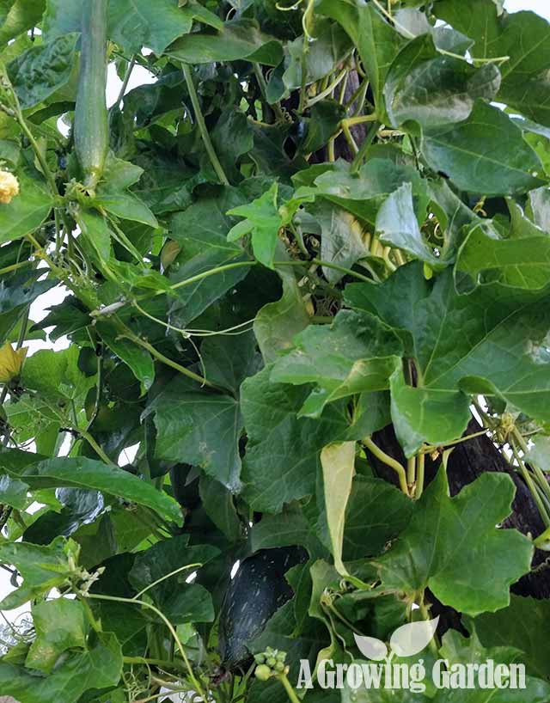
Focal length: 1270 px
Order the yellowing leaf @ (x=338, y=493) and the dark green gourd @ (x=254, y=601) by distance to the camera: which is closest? It looks like the yellowing leaf is nearer.
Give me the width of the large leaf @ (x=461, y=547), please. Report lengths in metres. Around 0.15 metres across.
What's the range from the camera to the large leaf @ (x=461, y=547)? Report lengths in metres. It's roughly 1.35 metres from the lens.
